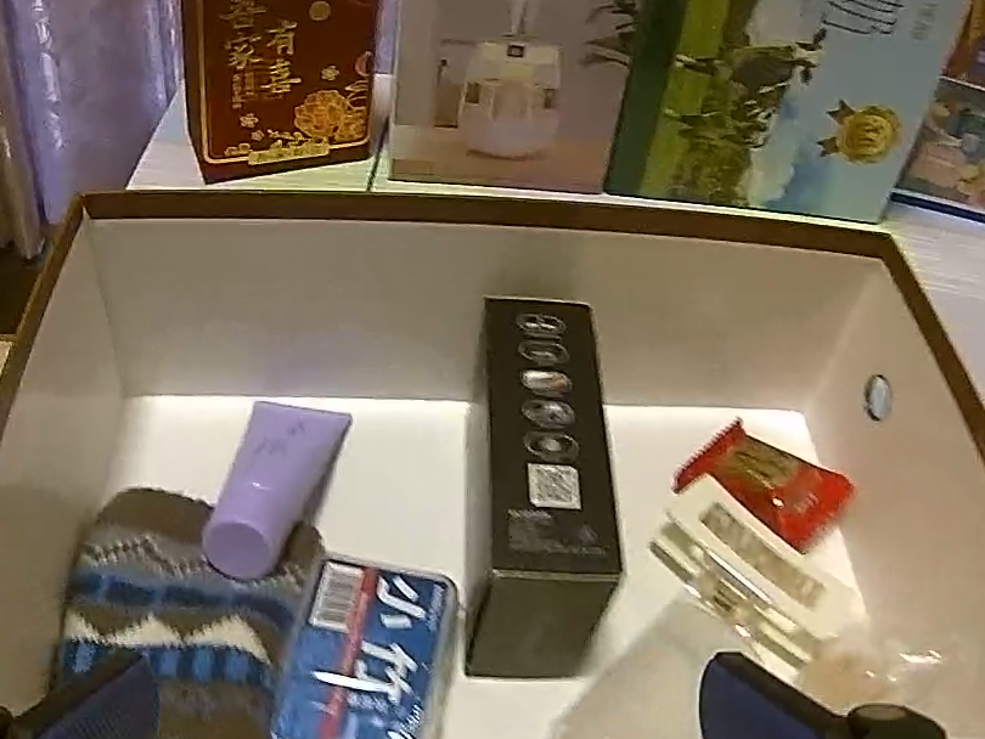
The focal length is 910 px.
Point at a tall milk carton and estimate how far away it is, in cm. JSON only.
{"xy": [795, 11], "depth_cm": 44.5}
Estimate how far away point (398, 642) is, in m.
0.314
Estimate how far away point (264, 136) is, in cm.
51.5
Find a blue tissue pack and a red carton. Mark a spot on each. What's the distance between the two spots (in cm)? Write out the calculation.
Blue tissue pack: pixel (361, 666), depth ~ 30.6 cm
Red carton: pixel (288, 34), depth ~ 47.0 cm
Gap in the image plane ~ 31.1 cm
Depth gap = 47.0 - 30.6 = 16.4 cm
Total distance = sqrt(gap in the image plane**2 + depth gap**2) = sqrt(31.1**2 + 16.4**2) = 35.2 cm
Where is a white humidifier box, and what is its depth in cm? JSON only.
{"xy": [516, 34], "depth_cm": 46.6}
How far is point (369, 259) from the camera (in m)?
0.356
